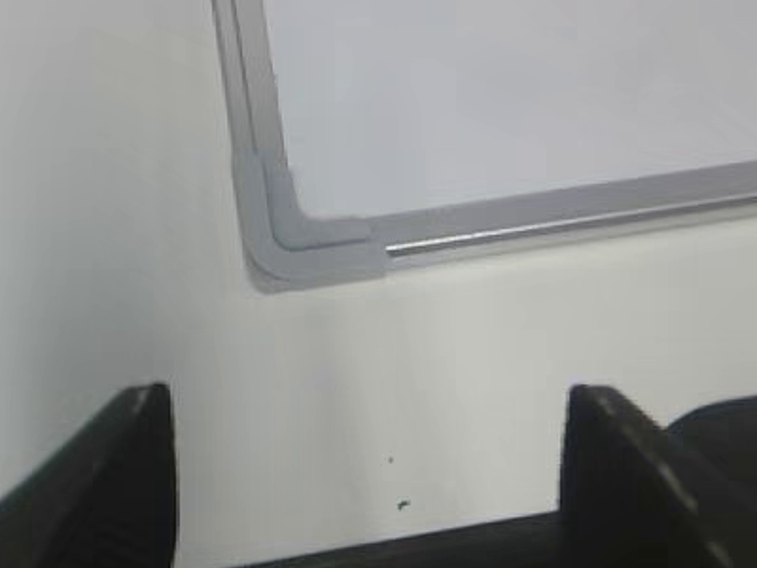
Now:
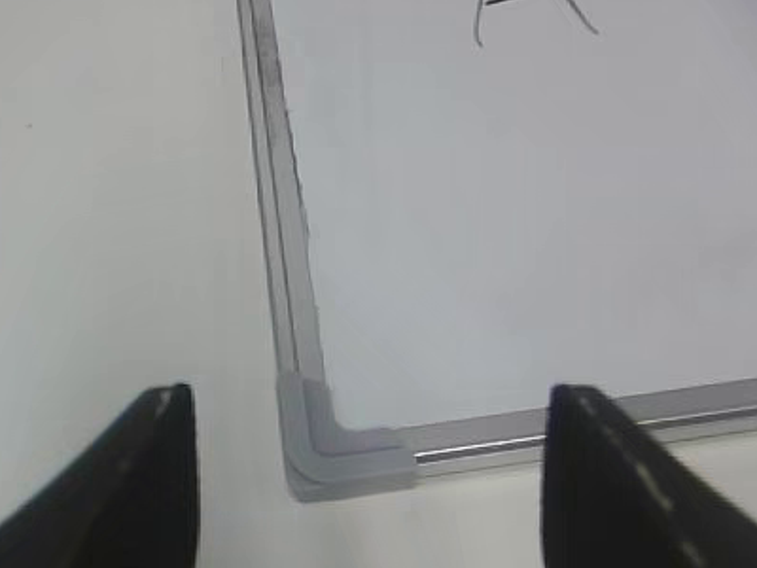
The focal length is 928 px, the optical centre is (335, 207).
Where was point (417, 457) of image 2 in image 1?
[388, 250]
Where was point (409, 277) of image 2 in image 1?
[381, 38]
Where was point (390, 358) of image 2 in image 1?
[359, 136]
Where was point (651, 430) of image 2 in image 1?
[638, 214]
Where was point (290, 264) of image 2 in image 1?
[243, 21]
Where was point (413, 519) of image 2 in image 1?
[382, 311]
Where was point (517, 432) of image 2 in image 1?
[489, 224]
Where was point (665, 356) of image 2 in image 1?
[660, 132]
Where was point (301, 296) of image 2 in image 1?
[257, 61]
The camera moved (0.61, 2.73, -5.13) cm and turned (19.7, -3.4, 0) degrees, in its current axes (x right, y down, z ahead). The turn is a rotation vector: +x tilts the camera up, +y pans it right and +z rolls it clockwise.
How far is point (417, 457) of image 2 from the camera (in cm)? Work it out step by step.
Same point in image 1: (388, 250)
Lens distortion: small
With the camera's turn undone = (388, 250) rotated by (-19.7, 3.4, 0) degrees = (451, 590)
Shift in y = 590 - 457 = 133 px
Pixels from centre = 590 - 207 = 383 px
Depth = (focal length * move down - pixels from centre * move ahead) / shift = (928 * 2.73 - 383 * (-5.13)) / 133 = (2533.44 - (-1964.79)) / 133 = 4498.23 / 133 = 33.8 cm
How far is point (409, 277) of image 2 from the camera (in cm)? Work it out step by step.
Same point in image 1: (381, 38)
Lens distortion: small
With the camera's turn undone = (381, 38) rotated by (-19.7, 3.4, 0) degrees = (437, 360)
Shift in y = 360 - 277 = 83 px
Pixels from centre = 360 - 207 = 153 px
Depth = (focal length * move down - pixels from centre * move ahead) / shift = (928 * 2.73 - 153 * (-5.13)) / 83 = (2533.44 - (-784.89)) / 83 = 3318.33 / 83 = 40.0 cm
